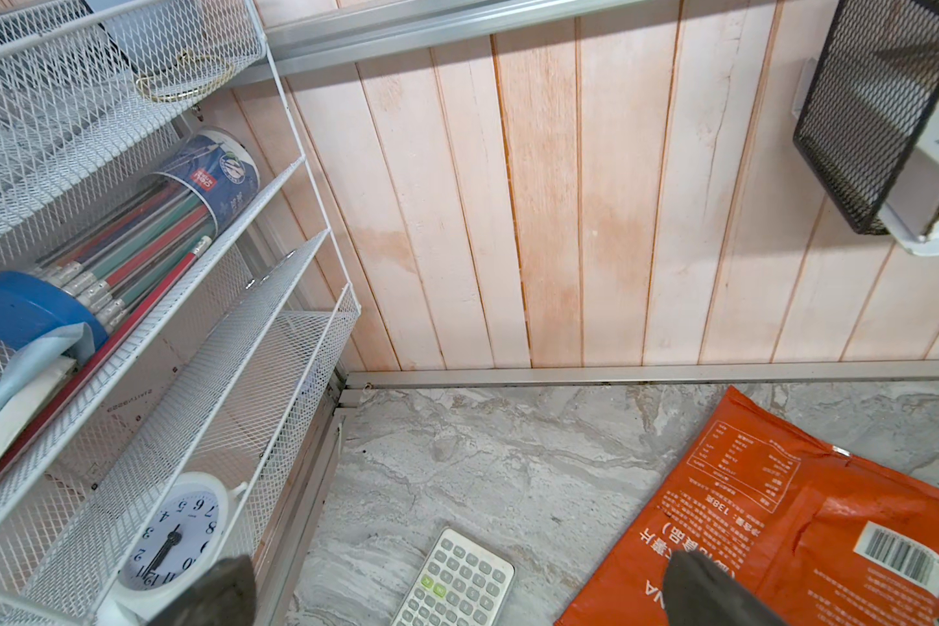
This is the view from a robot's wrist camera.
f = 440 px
In its own frame, the gripper should go toward the calculator @ (x=440, y=618) by 2 cm to the left and 28 cm down.
In the pointing direction, the distance still to close between the jaws and the calculator @ (x=440, y=618) is 16 cm.
The off-center distance of the orange-red bag @ (x=792, y=543) from the gripper centerline is 27 cm to the right.
The axial distance from the jaws to the orange-red bag @ (x=792, y=543) is 17 cm.
